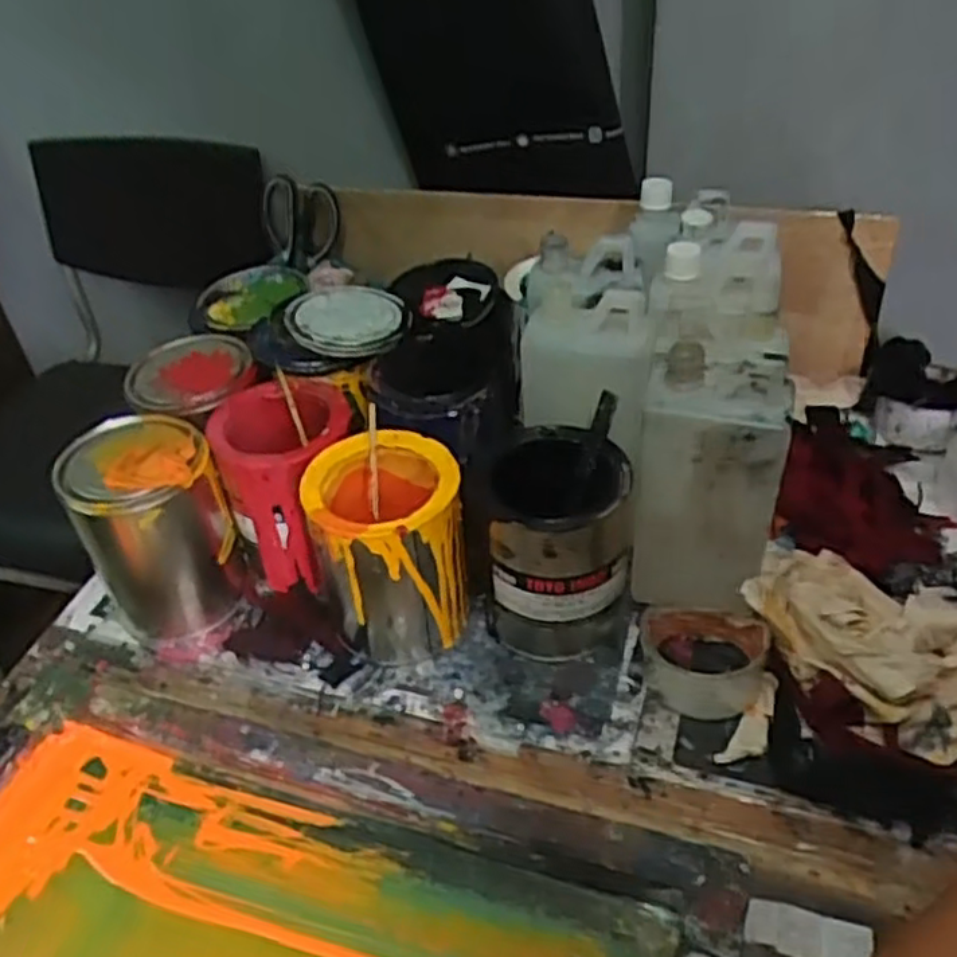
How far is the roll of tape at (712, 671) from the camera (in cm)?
63.5
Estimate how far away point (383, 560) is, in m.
0.621
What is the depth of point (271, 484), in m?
0.684
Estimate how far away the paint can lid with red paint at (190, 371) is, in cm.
74.7
